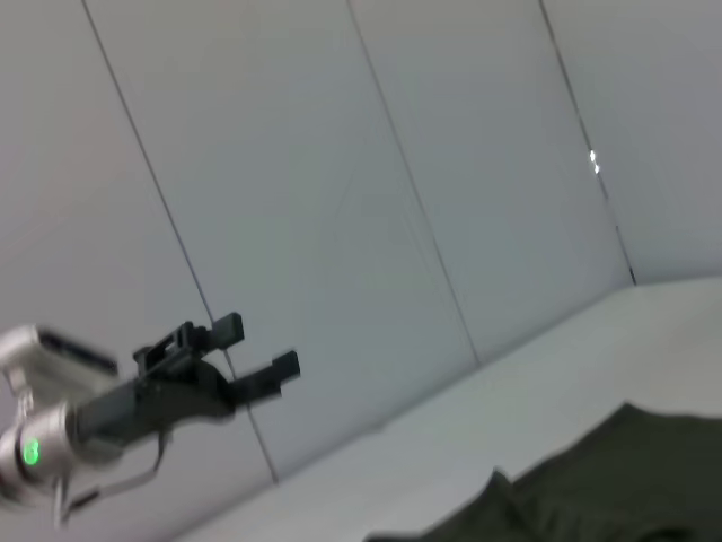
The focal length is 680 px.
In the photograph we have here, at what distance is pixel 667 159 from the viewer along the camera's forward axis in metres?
1.11

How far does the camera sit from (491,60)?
1.17 metres

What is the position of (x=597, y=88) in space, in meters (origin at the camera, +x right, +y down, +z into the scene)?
(0.393, -0.317, 1.180)

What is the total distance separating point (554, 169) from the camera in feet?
3.99

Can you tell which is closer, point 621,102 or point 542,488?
point 542,488

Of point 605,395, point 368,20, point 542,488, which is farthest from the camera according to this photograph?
point 368,20

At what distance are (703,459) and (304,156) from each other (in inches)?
25.49

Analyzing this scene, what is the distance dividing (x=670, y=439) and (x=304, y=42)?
0.73m

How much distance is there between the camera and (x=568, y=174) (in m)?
1.23

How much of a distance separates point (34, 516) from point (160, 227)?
36.8 centimetres

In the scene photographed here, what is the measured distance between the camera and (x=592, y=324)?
1.11m

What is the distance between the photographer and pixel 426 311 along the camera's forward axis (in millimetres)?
1072

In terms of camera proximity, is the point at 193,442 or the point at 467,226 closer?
the point at 193,442

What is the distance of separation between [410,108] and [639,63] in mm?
369

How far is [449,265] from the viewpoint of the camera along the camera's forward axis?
1.10 m

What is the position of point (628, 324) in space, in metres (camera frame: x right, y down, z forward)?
(0.394, 0.077, 1.039)

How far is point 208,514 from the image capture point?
2.912ft

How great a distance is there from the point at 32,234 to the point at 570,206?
0.86 m

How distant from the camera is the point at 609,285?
1.25 meters

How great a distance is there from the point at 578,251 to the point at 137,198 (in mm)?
758

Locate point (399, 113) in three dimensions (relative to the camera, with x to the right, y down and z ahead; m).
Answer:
(0.051, -0.253, 1.082)

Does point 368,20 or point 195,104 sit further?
point 368,20

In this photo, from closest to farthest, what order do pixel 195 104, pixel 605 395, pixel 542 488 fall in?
1. pixel 542 488
2. pixel 605 395
3. pixel 195 104
